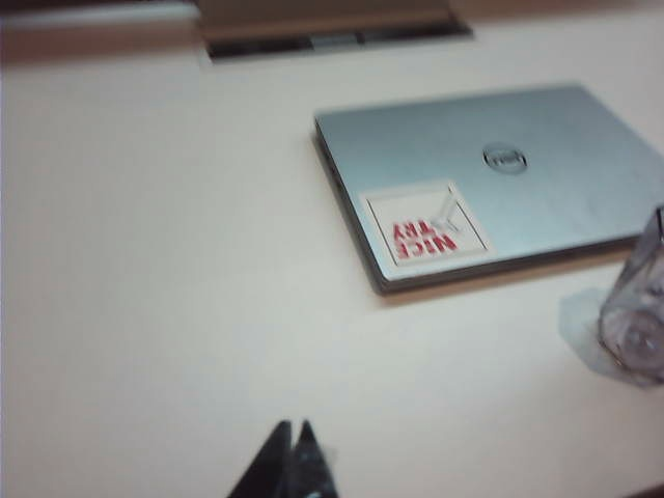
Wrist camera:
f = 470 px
Does the surface at 164,317 sit beyond the 20 cm mark from the camera?

yep

Quick one: depth of the surface at 383,368 (centimetres)? Just the number.

32.1

How far does the camera sit from the surface at 374,410 (centimetres)? Just the number.

30.1

